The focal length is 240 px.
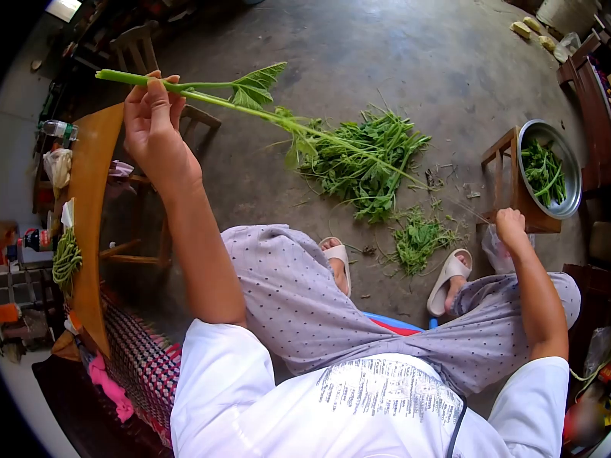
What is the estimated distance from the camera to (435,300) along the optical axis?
66.2 centimetres

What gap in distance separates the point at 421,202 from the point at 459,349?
0.55 meters

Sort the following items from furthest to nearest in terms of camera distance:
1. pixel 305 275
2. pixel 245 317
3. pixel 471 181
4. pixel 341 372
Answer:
pixel 471 181 → pixel 305 275 → pixel 245 317 → pixel 341 372

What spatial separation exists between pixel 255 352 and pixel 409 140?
0.77 meters

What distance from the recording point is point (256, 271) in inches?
14.11

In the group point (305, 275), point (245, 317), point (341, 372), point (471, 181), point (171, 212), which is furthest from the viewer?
point (471, 181)

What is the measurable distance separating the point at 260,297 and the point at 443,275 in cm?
60.6

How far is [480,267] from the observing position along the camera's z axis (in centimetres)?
66.0

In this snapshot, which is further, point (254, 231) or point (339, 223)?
point (339, 223)

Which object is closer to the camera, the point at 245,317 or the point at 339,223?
the point at 245,317

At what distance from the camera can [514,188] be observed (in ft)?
1.38

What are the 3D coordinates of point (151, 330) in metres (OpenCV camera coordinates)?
(-0.816, 0.519, 0.949)

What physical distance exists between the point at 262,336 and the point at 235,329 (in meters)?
0.09

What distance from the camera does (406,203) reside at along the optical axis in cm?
76.8

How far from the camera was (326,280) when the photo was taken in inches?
17.59

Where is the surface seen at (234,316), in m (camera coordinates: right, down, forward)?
(-0.106, 0.127, 0.317)

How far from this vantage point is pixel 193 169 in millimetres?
210

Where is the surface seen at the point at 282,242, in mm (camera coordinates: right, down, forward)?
(-41, 24, 414)

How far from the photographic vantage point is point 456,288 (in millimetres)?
586

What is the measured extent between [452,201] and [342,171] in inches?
15.92

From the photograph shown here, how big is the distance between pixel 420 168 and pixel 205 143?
95.3 centimetres

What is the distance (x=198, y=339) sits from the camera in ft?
0.85
